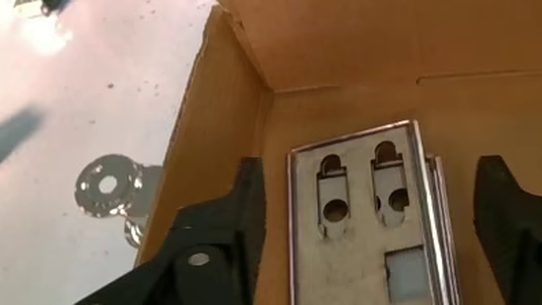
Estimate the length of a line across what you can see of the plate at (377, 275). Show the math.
Physical size ≈ 5.1 cm
Opposite edges: (292, 285), (456, 281)
Apparent size = √((456 - 292)² + (285 - 281)²) = 164 px
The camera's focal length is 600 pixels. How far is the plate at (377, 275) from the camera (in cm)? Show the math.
Distance from the camera = focal length · physical size / apparent size = 600 · 5.1 / 164 = 18.7 cm
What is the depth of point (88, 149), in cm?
40.2
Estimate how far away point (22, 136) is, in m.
0.43
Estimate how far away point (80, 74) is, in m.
0.45
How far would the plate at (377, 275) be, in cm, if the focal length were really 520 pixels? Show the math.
Distance from the camera = focal length · physical size / apparent size = 520 · 5.1 / 164 = 16.2 cm
